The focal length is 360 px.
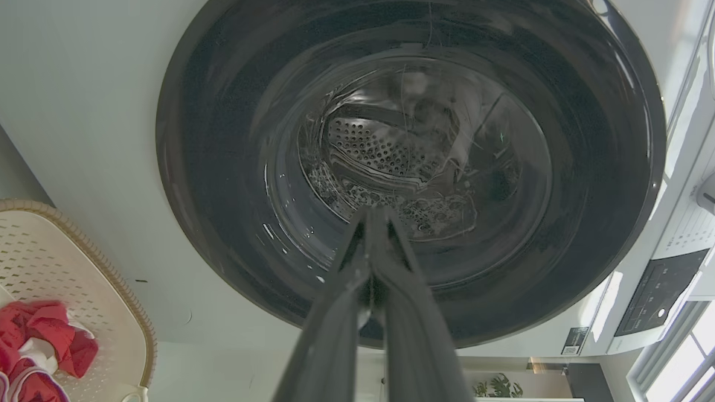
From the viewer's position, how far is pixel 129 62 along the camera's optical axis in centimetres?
37.0

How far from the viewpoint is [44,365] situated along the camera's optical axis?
402 millimetres

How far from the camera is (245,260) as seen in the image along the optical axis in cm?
46.4

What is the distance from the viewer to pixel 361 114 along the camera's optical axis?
1.284ft

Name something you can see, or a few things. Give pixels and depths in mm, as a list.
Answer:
- laundry basket (40,270): 414 mm

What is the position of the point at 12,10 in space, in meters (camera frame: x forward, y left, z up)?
(0.362, 0.355, 0.196)

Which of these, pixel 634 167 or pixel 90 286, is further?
pixel 90 286

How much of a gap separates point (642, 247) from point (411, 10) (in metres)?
0.381

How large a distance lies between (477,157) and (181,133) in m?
0.317

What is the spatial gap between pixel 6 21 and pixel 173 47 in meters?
0.197

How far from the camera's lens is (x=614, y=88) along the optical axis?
288 millimetres

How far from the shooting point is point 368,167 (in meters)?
0.439

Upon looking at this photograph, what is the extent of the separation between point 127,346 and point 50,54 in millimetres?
355

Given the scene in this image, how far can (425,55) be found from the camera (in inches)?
12.58

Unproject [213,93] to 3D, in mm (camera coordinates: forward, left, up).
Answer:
(349, 138, 103)

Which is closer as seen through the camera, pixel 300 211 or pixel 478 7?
pixel 478 7

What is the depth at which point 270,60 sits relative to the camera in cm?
32.9

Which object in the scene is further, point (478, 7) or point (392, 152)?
point (392, 152)
